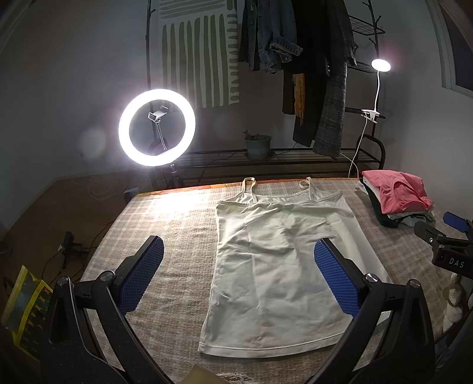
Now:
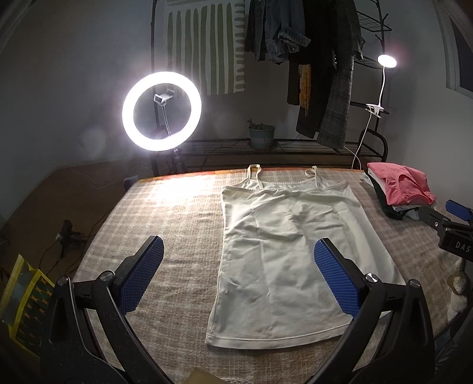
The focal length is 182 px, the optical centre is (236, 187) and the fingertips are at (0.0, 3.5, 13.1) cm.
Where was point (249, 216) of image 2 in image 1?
[242, 230]
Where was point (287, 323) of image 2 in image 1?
[276, 334]
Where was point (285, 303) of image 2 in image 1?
[274, 315]
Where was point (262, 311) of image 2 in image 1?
[252, 322]
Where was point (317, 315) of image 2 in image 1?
[305, 327]
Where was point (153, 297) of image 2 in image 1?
[150, 308]
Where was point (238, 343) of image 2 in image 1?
[229, 351]
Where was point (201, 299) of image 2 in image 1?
[195, 310]
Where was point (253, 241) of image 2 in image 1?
[245, 255]
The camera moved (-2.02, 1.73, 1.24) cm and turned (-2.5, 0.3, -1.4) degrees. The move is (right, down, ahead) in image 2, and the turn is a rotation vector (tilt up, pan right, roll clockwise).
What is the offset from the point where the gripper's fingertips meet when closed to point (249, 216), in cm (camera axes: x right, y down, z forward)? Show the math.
Match in image 1: (242, 230)
Lens distortion: small
With the camera's turn undone = (242, 230) rotated by (2.5, -0.3, 1.4) degrees = (240, 222)
Disparity in x = 240 - 249 = -9 px, too small to triangulate
Depth: about 39.8 cm
Right of the camera = (x - centre x) * depth / focal length = (249 - 236) * 39.8 / 182 = 2.8 cm
Down from the camera = (y - centre y) * depth / focal length = (216 - 187) * 39.8 / 182 = 6.3 cm
Offset = (right, down, depth) - fingertips = (2.8, 6.3, 39.8) - (0.0, 3.5, 13.1) = (2.8, 2.8, 26.7) cm
Between the fingers? no
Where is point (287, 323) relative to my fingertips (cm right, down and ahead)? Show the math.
Match in image 1: (276, 334)
Lens distortion: too large to triangulate
Depth: about 20.1 cm
Right of the camera: about 7.3 cm
Down from the camera: about 19.6 cm
Offset = (right, down, depth) - fingertips = (7.3, 19.6, 20.1) - (0.0, 3.5, 13.1) = (7.3, 16.1, 7.0) cm
Between the fingers? no
